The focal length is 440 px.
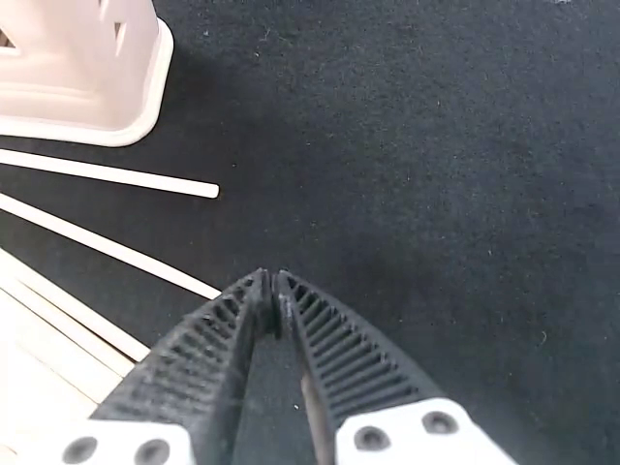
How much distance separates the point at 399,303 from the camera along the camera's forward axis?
7.14 inches

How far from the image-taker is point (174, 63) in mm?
217

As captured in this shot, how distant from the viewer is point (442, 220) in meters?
0.194

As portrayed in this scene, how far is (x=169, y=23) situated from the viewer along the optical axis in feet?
0.737

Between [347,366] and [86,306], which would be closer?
[347,366]

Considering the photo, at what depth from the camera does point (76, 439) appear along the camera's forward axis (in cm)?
7.6

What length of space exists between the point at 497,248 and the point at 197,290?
12.9 centimetres

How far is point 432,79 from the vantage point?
21.8 cm

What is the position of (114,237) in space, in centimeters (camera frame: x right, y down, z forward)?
(-8.0, 0.5, 18.7)

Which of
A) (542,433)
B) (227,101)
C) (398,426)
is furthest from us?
(227,101)

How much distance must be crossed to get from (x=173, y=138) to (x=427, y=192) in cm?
11.8

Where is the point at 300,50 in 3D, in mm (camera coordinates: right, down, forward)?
(-2, -89, 222)

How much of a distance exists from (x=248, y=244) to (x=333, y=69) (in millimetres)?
99

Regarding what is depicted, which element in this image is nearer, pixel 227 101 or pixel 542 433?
pixel 542 433

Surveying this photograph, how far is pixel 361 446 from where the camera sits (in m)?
0.078

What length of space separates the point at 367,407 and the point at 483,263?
0.122 metres

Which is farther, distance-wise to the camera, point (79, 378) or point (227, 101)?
point (227, 101)

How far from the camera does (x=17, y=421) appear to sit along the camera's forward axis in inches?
6.41

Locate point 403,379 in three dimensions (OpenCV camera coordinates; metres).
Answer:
(0.021, 0.032, 0.092)

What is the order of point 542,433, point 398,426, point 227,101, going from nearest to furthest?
point 398,426 < point 542,433 < point 227,101

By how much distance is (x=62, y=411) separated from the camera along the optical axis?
16.4 centimetres

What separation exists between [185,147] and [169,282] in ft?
0.205

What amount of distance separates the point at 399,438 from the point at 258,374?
10.2cm
